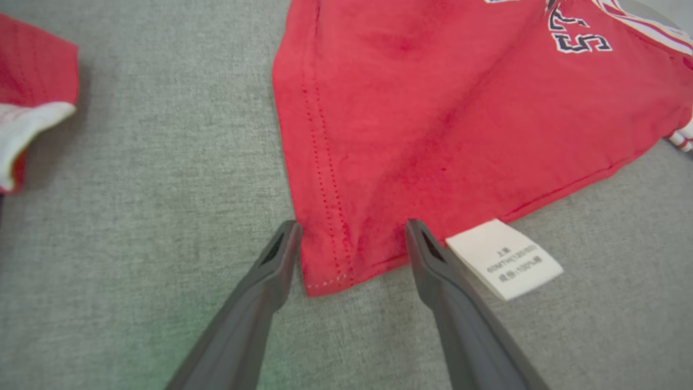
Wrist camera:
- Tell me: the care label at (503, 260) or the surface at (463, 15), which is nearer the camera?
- It's the care label at (503, 260).
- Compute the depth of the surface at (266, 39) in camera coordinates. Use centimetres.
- It's roughly 12.7 cm from the lens.
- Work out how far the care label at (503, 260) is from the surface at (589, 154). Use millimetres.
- ~100 mm
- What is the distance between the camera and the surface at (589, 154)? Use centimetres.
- Looks like 13.9 cm.
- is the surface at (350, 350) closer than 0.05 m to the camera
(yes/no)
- No.
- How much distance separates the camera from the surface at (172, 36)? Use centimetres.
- About 11.8 cm.
